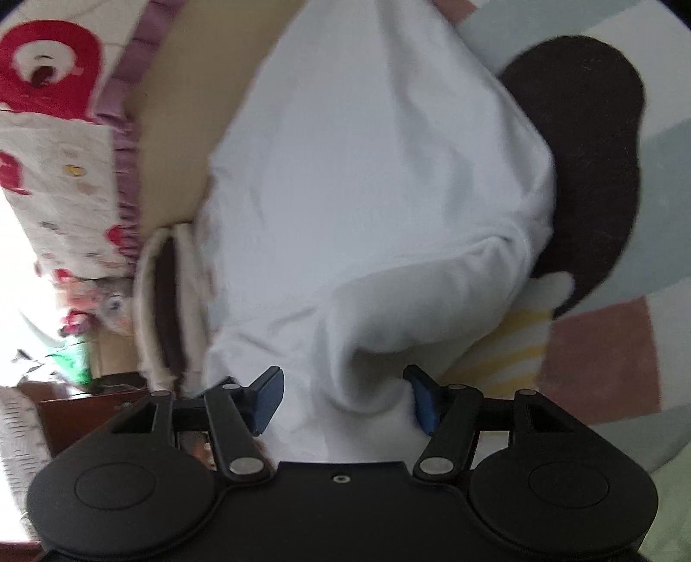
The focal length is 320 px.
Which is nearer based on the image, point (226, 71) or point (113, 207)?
point (226, 71)

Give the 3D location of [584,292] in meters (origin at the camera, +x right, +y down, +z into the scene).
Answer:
(0.108, -0.004, 0.114)

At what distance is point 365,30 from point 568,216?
0.202 m

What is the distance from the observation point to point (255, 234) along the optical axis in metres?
0.382

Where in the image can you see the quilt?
[56,151]

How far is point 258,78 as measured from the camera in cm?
34.4

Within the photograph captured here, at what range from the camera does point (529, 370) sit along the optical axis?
14.1cm

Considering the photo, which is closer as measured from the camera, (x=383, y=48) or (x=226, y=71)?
(x=383, y=48)

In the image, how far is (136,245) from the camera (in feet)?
2.496

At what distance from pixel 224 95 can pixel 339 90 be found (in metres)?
0.287

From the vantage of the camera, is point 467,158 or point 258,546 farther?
point 467,158

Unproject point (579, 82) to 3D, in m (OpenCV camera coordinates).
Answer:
(0.110, -0.102, 0.092)

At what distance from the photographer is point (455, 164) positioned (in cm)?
15.2

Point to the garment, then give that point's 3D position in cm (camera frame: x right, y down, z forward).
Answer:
(367, 173), at (1.6, -8.8, 21.0)

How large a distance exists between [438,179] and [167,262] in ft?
2.422

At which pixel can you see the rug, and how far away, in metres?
(605, 355), 0.107 metres

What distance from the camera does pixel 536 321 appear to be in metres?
0.137

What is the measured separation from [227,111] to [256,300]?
319 mm

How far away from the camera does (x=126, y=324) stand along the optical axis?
914 millimetres

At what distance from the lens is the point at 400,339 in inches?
4.65
